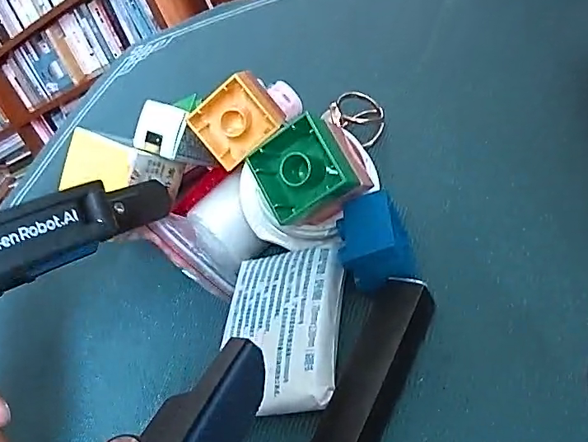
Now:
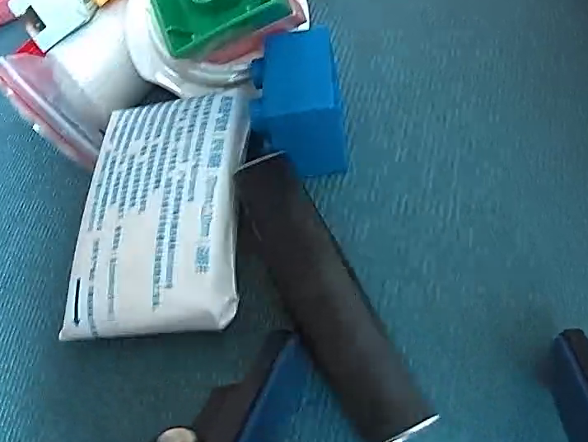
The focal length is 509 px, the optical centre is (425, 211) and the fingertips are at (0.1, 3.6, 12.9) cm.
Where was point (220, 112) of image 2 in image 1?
[320, 260]
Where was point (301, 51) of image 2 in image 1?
[371, 207]
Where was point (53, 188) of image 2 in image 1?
[200, 317]
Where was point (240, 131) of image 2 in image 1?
[336, 272]
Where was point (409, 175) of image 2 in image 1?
[464, 287]
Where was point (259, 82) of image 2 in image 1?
[343, 235]
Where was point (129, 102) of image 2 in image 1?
[253, 253]
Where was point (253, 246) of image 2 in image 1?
[349, 353]
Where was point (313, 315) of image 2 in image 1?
[393, 394]
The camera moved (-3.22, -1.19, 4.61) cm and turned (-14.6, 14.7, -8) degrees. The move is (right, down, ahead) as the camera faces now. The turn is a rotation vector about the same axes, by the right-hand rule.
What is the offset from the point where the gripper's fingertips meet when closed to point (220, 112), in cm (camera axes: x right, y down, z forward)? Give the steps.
Match in image 1: (320, 260)
Lens distortion: too large to triangulate
Depth: about 13.8 cm
Right of the camera: about -6.0 cm
Down from the camera: about -2.9 cm
Offset = (right, down, depth) - fingertips = (-6.0, -2.9, 13.8) - (0.1, 3.6, 12.9) = (-6.1, -6.5, 0.9) cm
Between the fingers? no
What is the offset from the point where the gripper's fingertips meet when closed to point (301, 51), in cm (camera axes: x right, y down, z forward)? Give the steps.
Match in image 1: (371, 207)
Lens distortion: too large to triangulate
Depth: about 13.4 cm
Right of the camera: about -3.5 cm
Down from the camera: about -4.5 cm
Offset = (right, down, depth) - fingertips = (-3.5, -4.5, 13.4) - (0.1, 3.6, 12.9) = (-3.6, -8.1, 0.5) cm
Between the fingers? no
